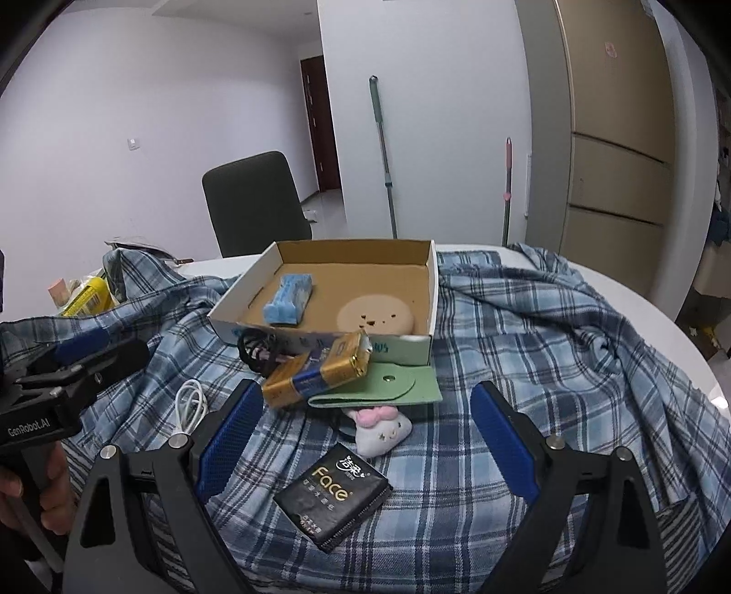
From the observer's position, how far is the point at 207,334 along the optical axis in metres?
0.321

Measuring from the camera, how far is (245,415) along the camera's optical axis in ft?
0.306

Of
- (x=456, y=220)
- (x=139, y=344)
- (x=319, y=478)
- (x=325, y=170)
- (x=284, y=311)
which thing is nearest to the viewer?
(x=139, y=344)

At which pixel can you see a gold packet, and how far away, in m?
[315,370], 0.191 m

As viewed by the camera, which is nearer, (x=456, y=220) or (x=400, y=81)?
(x=400, y=81)

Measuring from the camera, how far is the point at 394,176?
49.78 inches

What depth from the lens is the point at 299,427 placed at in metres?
0.207

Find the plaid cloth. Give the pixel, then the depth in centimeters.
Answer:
(526, 347), 25.2 centimeters

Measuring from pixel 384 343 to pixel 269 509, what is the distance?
0.166 metres

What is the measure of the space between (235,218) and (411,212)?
839 mm

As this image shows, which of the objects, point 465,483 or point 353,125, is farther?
point 353,125

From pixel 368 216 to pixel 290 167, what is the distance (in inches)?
93.12

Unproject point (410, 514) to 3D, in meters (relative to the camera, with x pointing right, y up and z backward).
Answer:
(0.030, -0.135, -0.143)

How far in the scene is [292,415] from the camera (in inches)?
8.55

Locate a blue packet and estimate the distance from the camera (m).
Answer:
(290, 304), 0.307 m

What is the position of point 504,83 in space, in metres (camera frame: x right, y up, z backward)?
(0.632, 1.000, -0.847)

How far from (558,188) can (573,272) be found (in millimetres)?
711

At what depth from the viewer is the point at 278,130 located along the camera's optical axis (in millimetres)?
2752

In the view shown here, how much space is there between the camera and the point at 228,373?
0.267m

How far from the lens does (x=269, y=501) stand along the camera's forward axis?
0.155 metres
